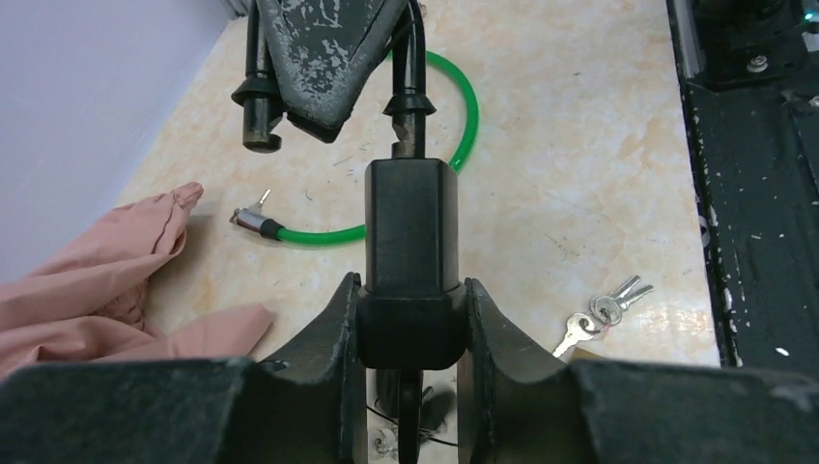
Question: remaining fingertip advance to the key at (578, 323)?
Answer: The key at (578, 323) is 2.3 inches ahead.

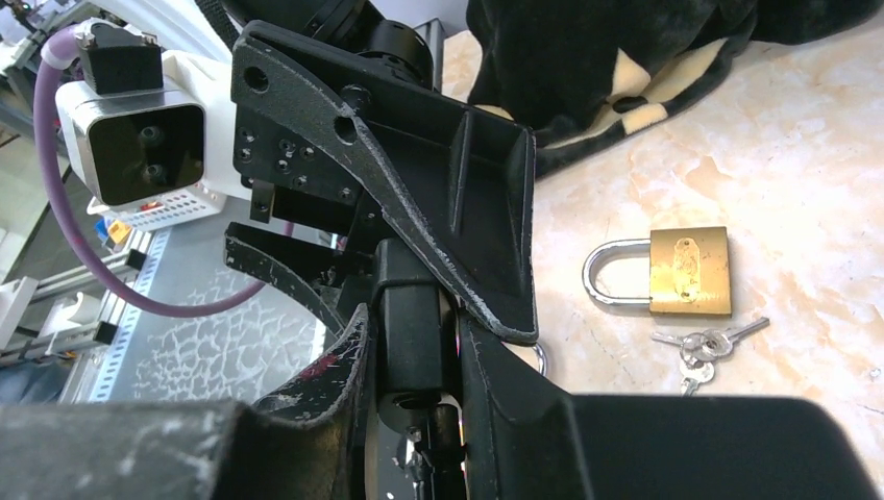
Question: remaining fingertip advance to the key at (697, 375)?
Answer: The key at (697, 375) is 1.9 inches ahead.

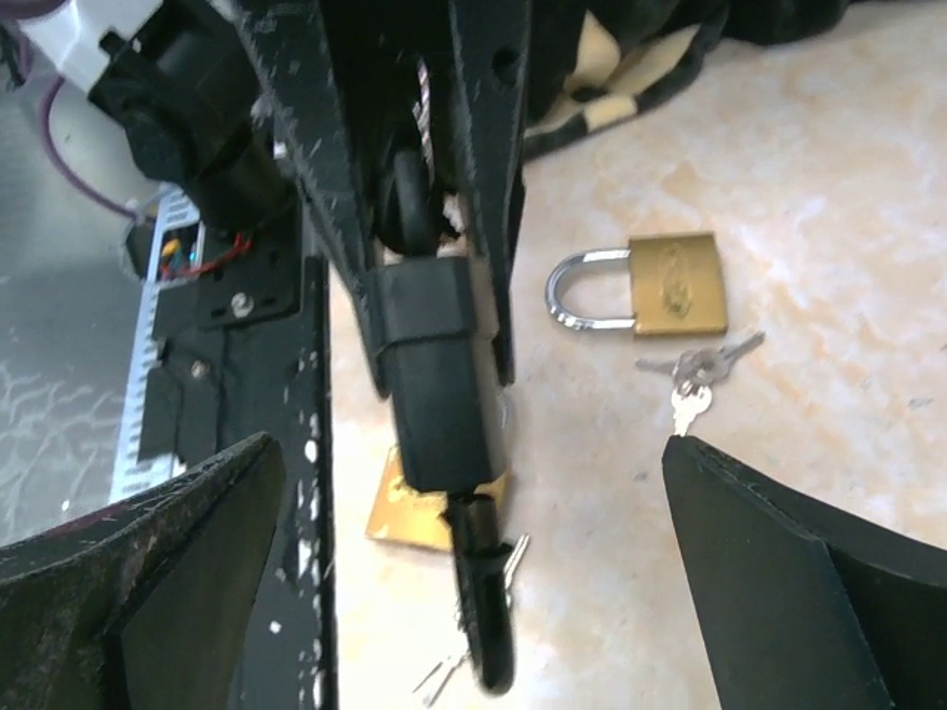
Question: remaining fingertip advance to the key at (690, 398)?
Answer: The key at (690, 398) is 4.9 inches ahead.

